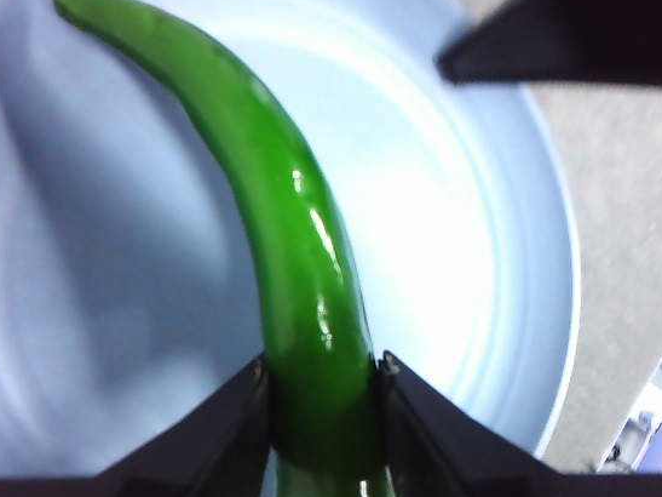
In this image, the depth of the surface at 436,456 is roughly 9 centimetres.
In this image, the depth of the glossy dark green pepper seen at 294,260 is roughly 13 centimetres.
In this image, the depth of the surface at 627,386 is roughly 31 centimetres.
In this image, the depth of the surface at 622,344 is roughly 31 centimetres.
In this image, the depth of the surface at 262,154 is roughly 14 centimetres.
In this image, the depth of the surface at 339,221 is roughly 14 centimetres.
